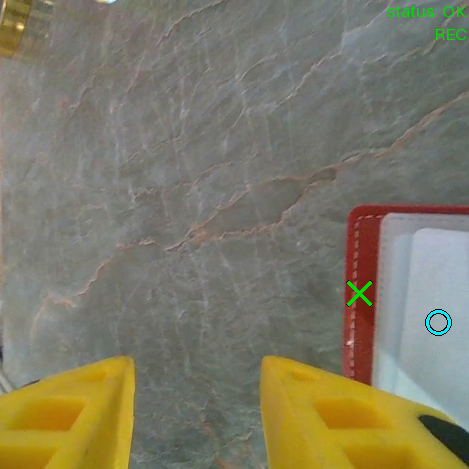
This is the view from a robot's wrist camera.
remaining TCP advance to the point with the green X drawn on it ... 2.2 cm
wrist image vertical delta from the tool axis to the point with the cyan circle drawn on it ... 1.2 cm up
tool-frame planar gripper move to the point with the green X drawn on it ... 4.6 cm to the right, 0.9 cm up
